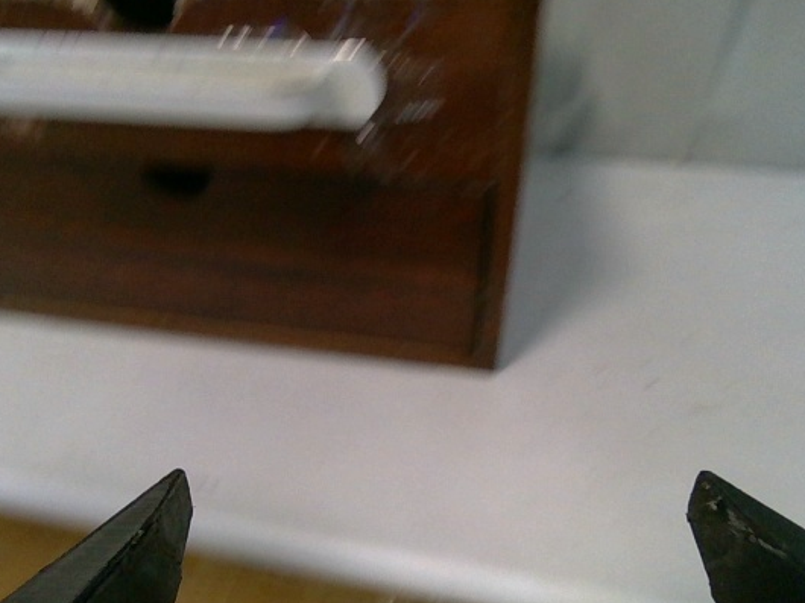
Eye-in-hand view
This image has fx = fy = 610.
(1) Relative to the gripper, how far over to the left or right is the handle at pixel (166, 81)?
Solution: 9.5 cm to the left
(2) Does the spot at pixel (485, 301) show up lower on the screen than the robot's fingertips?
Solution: no
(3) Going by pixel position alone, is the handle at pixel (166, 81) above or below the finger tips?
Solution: above
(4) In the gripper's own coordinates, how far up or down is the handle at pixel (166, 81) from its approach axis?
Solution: 4.2 cm up
